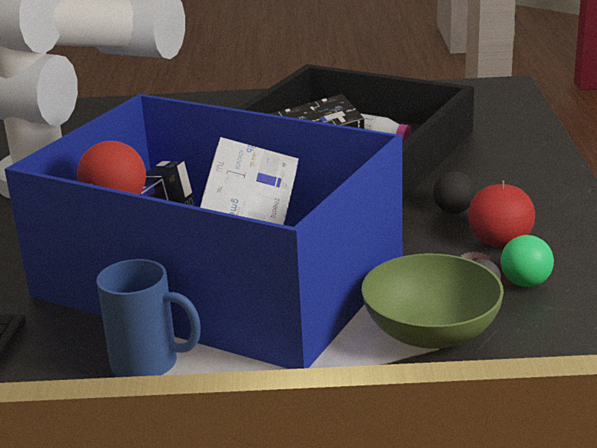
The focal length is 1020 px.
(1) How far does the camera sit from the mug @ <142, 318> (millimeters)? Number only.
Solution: 1043
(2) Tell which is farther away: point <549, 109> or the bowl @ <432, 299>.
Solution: point <549, 109>
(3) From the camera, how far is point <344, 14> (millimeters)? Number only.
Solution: 4406
